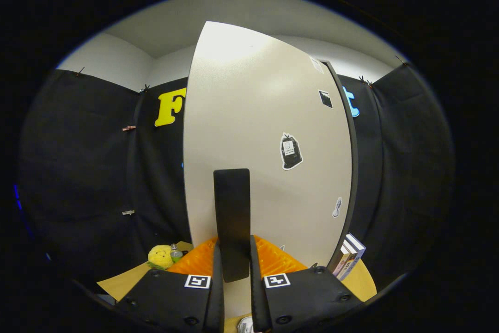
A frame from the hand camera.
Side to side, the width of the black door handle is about 2.7 centimeters.
